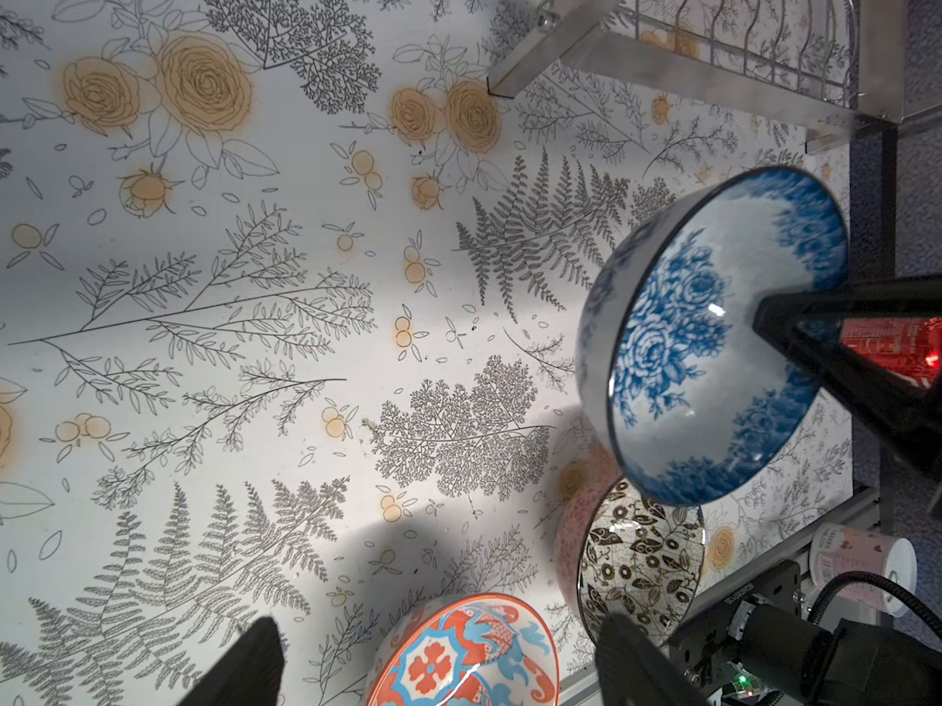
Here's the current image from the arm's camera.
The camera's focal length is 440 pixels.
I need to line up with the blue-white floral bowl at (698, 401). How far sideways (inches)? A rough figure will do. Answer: 5 in to the right.
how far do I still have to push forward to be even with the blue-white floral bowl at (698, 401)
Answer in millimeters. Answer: 113 mm.
